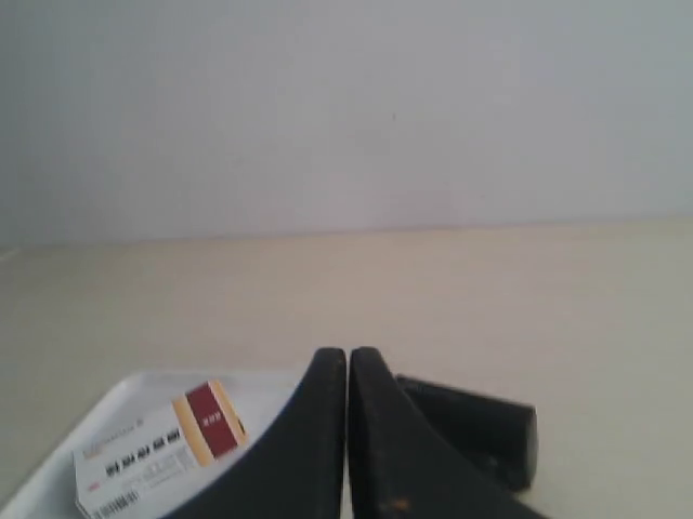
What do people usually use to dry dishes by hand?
A dish towel
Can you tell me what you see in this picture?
A dark gripper is in front of a beige surface with a white tray holding a white box with a dark red stripe, a black rounded object to the right, and a plain pale background behind.
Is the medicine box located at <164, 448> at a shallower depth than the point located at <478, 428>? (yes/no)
no
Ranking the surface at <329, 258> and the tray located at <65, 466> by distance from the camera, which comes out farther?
the surface at <329, 258>
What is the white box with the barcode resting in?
A white tray
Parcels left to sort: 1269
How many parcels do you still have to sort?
1269 parcels
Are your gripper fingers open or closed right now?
My gripper looks closed, or very nearly so.
